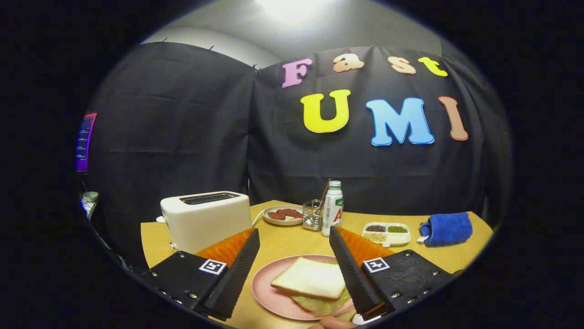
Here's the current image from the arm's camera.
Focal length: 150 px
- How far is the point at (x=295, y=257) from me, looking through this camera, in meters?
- The point at (x=295, y=257) sits about 0.261 meters away.
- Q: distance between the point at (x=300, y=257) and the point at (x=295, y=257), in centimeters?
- About 1.0 centimeters apart.
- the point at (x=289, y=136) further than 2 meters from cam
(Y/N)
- N
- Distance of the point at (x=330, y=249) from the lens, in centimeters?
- Estimated at 33.0 centimeters.
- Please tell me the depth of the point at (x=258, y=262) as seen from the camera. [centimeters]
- Maybe 26.9 centimeters.
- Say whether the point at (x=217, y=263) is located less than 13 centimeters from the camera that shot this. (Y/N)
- Y
